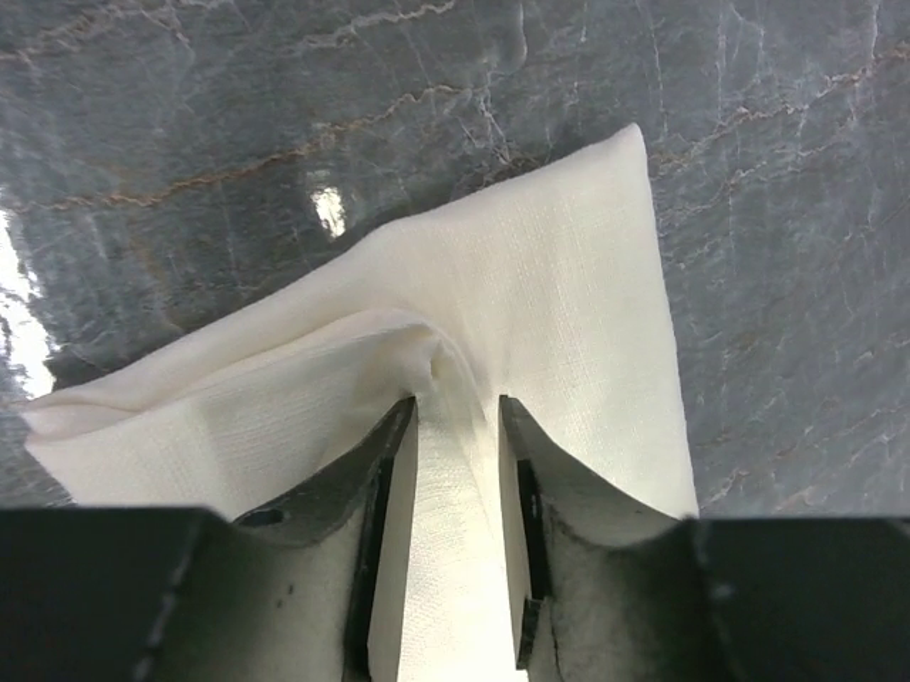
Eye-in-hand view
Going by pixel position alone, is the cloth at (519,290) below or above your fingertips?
above

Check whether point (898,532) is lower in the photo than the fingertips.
yes

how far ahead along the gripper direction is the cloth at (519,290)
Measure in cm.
2.5cm

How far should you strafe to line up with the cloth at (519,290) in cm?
1.7cm right

